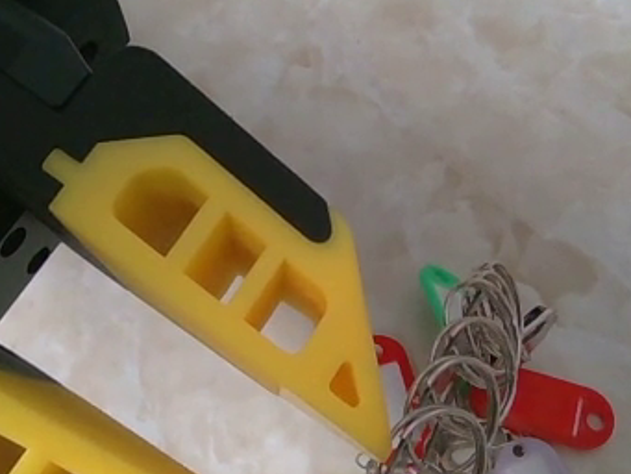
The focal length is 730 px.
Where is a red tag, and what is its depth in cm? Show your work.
Pixel: (557, 411)
Edge pixels: (554, 443), (571, 382)
Size in pixels = sqrt((571 - 554)**2 + (443 - 382)**2) = 63 px
Actual size ~ 2.1 cm
Distance from the camera = focal length * actual size / size in pixels = 730 * 2.1 / 63 = 24.3 cm
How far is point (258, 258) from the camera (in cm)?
11.4
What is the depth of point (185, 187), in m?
0.11
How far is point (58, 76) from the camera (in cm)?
9.7
